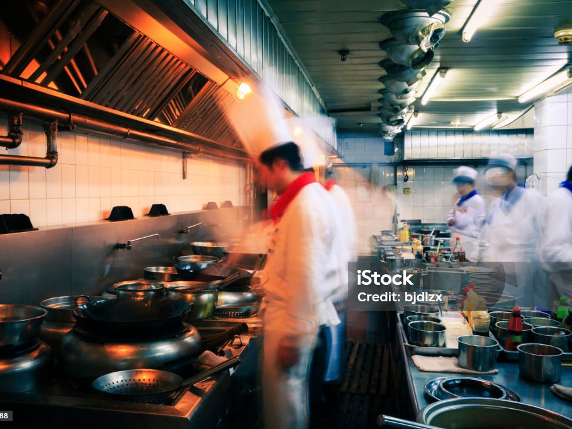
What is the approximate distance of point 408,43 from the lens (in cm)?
365

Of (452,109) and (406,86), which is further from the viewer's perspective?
(452,109)

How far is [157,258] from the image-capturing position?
3723 mm

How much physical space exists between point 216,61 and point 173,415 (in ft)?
6.44

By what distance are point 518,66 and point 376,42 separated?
220 cm

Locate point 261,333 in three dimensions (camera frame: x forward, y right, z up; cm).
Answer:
(258, -13, -65)

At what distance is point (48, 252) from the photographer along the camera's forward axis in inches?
95.3

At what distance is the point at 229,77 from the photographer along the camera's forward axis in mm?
3302

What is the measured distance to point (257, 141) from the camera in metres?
2.73

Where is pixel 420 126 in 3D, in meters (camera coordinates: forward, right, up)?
(10.37, 2.96, 1.95)

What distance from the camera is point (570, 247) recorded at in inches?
153

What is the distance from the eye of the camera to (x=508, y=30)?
13.9ft

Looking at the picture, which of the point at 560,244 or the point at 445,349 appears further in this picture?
the point at 560,244

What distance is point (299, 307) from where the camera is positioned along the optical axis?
2151 mm

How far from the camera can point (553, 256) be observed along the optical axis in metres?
3.93

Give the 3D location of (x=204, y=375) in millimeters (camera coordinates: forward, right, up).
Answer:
(1790, -312, -612)

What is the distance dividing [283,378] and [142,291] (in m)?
0.85

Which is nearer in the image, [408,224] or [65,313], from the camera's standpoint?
[65,313]

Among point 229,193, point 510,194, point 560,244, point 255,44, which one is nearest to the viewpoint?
point 255,44

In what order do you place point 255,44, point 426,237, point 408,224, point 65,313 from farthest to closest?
point 408,224, point 426,237, point 255,44, point 65,313

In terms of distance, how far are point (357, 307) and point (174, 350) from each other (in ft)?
16.9

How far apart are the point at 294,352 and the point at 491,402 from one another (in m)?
0.99

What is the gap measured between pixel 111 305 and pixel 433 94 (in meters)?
6.25
